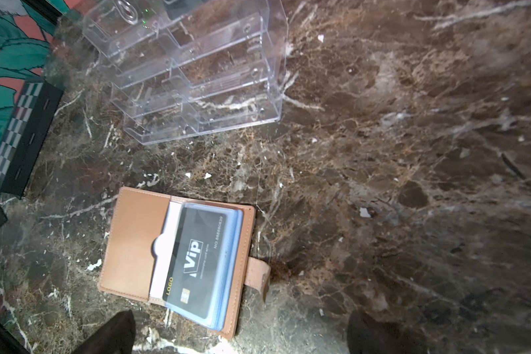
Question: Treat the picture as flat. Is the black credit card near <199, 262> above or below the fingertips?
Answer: above

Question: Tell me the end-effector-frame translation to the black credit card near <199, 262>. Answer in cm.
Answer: left 3.8 / down 5.7 / forward 9.6

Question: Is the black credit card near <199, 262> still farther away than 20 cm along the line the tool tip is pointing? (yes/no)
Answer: no

